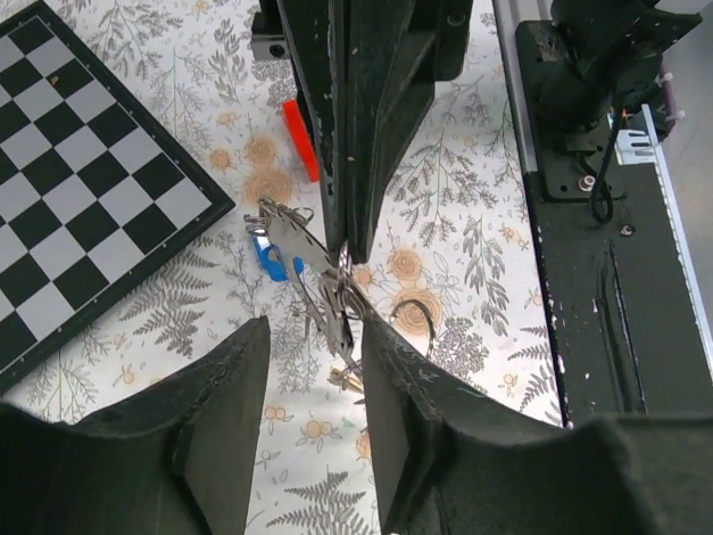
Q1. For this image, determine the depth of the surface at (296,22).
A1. about 129 millimeters

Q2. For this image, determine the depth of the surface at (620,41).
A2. about 352 millimeters

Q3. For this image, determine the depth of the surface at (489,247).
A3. about 441 millimeters

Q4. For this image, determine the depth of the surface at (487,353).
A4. about 411 millimeters

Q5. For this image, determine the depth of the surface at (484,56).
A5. about 506 millimeters

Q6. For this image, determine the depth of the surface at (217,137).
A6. about 459 millimeters

